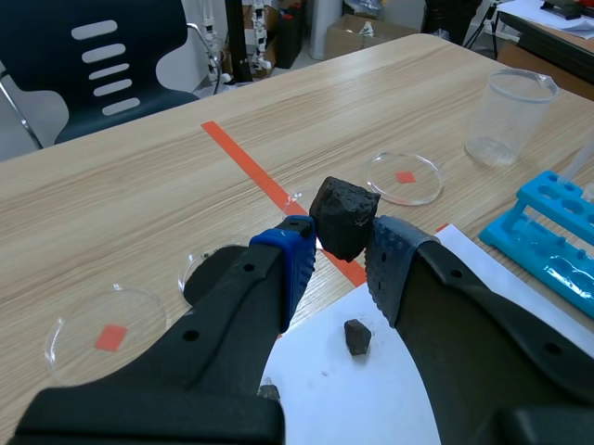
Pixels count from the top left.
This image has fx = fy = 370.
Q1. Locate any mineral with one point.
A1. (x=343, y=218)

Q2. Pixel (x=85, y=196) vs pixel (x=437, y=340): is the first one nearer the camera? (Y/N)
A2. N

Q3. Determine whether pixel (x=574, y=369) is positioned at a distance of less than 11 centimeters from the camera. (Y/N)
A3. Y

